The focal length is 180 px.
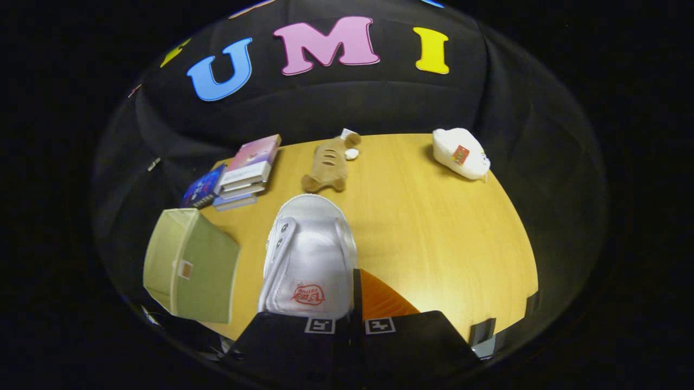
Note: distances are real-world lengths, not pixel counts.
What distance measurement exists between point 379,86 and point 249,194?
2.056 feet

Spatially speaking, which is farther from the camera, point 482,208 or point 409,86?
point 409,86

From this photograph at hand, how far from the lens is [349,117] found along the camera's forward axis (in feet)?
2.11

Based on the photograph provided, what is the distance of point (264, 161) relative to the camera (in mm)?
455

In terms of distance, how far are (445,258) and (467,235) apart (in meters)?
0.08

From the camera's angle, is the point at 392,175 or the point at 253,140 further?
the point at 253,140

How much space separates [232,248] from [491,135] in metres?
1.11

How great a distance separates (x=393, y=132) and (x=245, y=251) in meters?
0.74

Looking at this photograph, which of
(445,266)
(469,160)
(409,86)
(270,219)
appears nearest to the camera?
(445,266)

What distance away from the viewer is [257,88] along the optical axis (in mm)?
472

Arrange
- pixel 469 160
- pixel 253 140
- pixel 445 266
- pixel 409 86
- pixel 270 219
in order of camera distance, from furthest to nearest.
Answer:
pixel 253 140 → pixel 409 86 → pixel 270 219 → pixel 469 160 → pixel 445 266

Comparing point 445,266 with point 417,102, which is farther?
point 417,102

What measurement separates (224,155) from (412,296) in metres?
1.01

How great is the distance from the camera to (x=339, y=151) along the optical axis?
0.50 m

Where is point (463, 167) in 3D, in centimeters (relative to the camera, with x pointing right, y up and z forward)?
(28.6, 10.3, 38.8)

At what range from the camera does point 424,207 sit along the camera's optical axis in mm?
394

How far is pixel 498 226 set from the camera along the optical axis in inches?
12.68

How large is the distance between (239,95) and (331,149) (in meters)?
0.50

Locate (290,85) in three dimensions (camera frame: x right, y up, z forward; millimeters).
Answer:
(-231, 496, 497)

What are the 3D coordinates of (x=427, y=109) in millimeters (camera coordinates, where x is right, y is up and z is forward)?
(319, 452, 610)

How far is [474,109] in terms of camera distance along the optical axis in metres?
0.59

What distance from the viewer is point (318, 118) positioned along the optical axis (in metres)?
0.64

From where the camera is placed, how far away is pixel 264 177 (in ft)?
1.44
